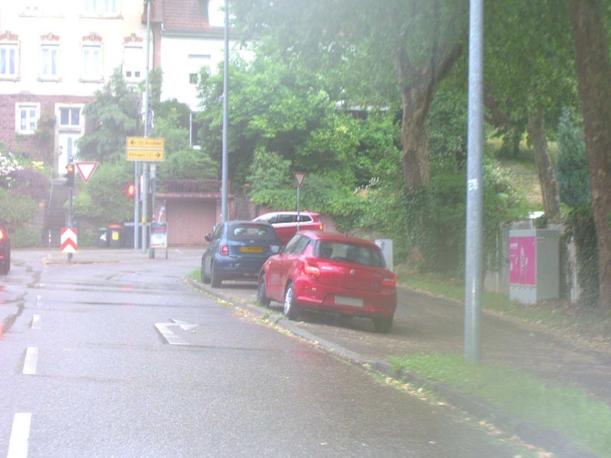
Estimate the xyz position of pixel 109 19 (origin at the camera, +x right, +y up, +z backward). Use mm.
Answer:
(-10039, 10708, -77646)

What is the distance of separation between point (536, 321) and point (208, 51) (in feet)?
172

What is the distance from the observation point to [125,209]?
7015 centimetres

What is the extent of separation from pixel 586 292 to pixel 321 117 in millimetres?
41353

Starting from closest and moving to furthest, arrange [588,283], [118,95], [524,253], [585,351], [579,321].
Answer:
[585,351], [579,321], [588,283], [524,253], [118,95]

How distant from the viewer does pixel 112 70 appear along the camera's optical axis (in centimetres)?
7784

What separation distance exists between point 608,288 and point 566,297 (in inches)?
75.0

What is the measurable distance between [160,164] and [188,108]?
8298mm

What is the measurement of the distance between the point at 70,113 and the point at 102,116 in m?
3.35

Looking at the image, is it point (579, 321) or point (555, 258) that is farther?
point (555, 258)

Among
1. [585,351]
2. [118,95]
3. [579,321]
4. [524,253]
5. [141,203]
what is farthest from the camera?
[118,95]

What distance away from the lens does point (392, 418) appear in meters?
12.3

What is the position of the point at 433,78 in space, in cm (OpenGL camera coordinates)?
(343, 400, -4073)

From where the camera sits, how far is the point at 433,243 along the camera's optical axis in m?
39.8

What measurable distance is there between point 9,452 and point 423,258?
30.6 metres

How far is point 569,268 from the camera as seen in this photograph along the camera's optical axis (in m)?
31.7

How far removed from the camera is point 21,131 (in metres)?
77.0

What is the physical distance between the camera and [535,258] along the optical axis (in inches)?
1288

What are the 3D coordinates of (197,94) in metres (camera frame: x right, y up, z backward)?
(-5.59, 6.91, -78.36)

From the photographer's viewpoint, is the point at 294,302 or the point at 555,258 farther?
the point at 555,258

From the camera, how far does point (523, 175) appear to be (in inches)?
2853

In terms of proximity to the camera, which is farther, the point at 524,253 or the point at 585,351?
the point at 524,253

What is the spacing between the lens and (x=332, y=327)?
24151mm
